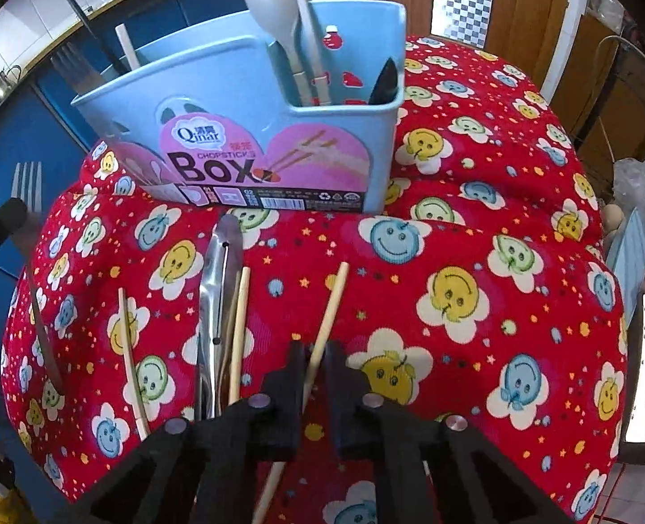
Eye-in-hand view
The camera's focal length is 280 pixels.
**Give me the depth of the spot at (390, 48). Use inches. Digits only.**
3.8

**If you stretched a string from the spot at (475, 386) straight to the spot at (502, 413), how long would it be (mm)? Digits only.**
22

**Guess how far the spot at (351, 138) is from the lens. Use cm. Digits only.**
11.0

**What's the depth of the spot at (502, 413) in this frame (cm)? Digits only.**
9.7

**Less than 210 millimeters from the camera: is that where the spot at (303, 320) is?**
Yes.

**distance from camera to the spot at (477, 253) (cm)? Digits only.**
13.3

